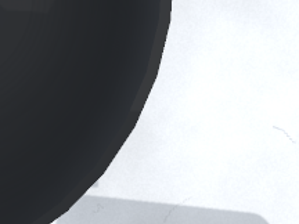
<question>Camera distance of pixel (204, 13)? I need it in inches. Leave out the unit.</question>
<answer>8.1</answer>
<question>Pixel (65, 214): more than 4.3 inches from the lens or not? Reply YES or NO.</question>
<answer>YES</answer>
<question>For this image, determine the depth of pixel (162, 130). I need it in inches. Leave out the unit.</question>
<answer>8.4</answer>
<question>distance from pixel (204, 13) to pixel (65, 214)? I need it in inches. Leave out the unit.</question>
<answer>3.4</answer>
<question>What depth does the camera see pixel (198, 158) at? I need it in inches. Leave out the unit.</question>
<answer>8.4</answer>
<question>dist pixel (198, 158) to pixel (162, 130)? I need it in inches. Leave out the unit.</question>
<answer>0.6</answer>
